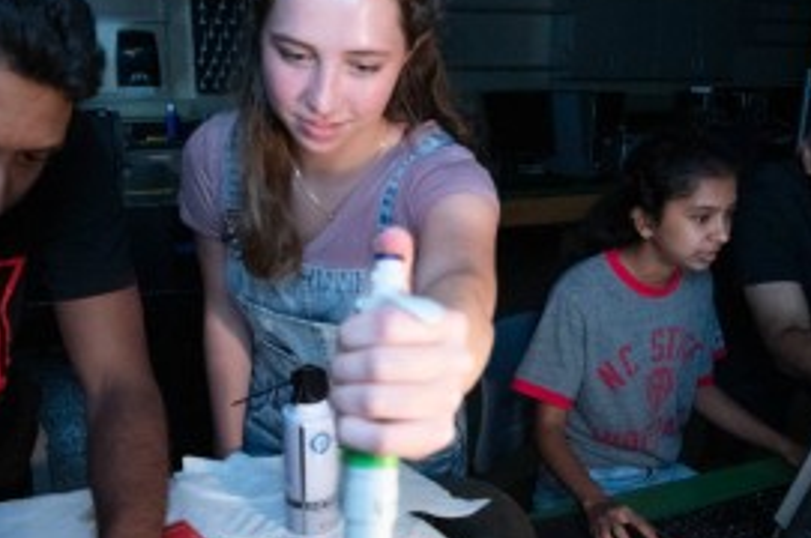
Q1. Is it more than 2.1 ft from the camera to the computer keyboard?
A1. yes

Q2. What is the Euclidean distance between the white plastic bottle at (x=309, y=455) and the computer keyboard at (x=725, y=530)? Use a full sentence.
A2. distance from the white plastic bottle at (x=309, y=455) to the computer keyboard at (x=725, y=530) is roughly 2.0 ft

Q3. Roughly how far is the point at (x=297, y=318) from the point at (x=656, y=416) in the actual scene? Use a full sentence.
A3. The actual distance between the point at (x=297, y=318) and the point at (x=656, y=416) is close to 2.4 ft.

